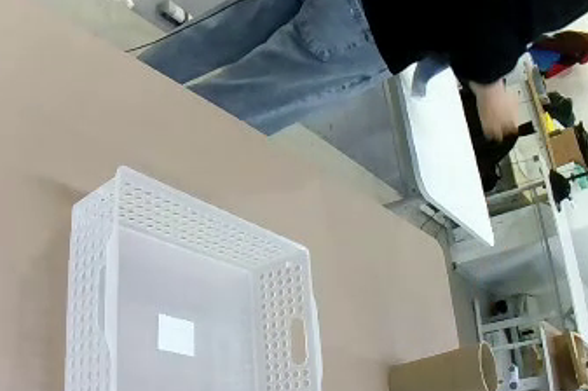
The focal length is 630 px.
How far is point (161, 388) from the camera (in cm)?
56.9
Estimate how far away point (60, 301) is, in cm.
50.0
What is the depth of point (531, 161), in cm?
389.0
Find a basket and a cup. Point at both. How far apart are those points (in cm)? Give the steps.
Basket: pixel (196, 329), depth: about 63.0 cm
Cup: pixel (442, 370), depth: about 91.9 cm
Difference across the image: about 34.2 cm
Depth difference = 91.9 - 63.0 = 28.9 cm
Straight-line distance = sqrt(difference across the image^2 + depth difference^2) = sqrt(34.2^2 + 28.9^2) = 44.8 cm
